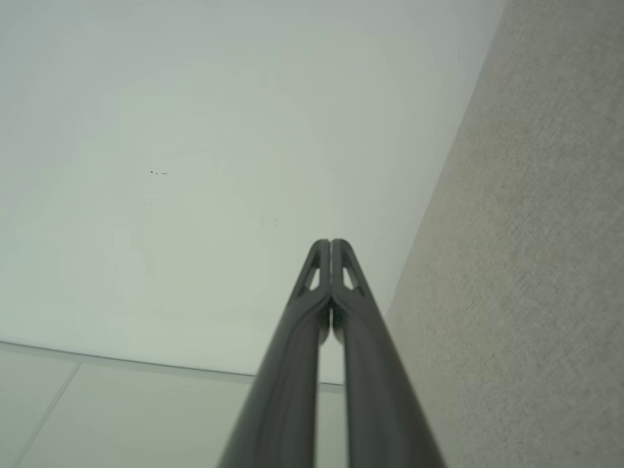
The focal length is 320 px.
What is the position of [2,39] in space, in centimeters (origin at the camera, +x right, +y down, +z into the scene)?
(-55.2, -34.6, 55.4)

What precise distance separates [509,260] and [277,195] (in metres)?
0.511

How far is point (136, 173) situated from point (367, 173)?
1.601 ft

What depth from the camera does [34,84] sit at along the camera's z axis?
596 millimetres

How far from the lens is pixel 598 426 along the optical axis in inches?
5.69

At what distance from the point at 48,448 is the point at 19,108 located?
0.771 meters

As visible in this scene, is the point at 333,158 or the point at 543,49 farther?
the point at 333,158

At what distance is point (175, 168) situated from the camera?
67.1 centimetres

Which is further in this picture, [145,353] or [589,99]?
[145,353]

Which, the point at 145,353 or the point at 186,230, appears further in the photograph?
the point at 145,353

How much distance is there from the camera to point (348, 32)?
1.582ft

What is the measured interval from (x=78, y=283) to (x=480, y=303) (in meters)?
0.937

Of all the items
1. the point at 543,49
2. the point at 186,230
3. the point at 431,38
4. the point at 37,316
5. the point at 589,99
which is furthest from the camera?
the point at 37,316

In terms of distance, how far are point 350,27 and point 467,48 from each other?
184 mm

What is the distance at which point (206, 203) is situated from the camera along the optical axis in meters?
0.715

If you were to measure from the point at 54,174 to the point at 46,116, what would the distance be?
131 millimetres

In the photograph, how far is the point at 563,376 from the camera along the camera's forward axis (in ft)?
0.551

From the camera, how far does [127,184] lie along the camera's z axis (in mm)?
709

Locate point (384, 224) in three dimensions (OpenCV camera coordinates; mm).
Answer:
(159, -22, 691)

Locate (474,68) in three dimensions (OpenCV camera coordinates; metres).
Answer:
(0.258, -0.265, 0.485)

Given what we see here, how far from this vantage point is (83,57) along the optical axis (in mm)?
558

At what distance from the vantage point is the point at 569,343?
0.546ft

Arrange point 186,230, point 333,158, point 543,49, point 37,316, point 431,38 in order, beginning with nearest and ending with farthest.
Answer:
point 543,49 → point 431,38 → point 333,158 → point 186,230 → point 37,316
